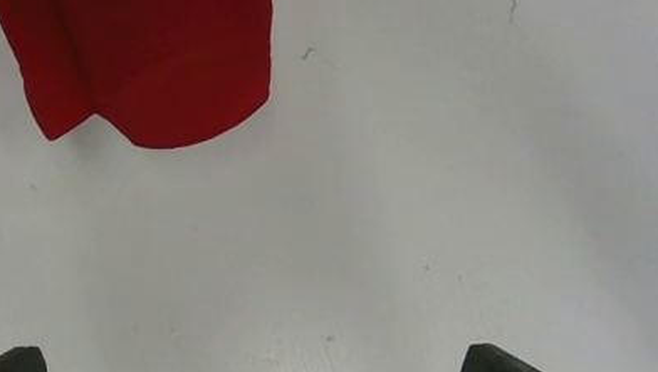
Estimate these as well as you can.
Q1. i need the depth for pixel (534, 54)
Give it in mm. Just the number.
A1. 468

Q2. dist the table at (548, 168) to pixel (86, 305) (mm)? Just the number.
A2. 280

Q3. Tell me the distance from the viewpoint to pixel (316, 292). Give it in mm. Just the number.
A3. 387

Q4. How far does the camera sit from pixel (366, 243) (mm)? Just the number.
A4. 403

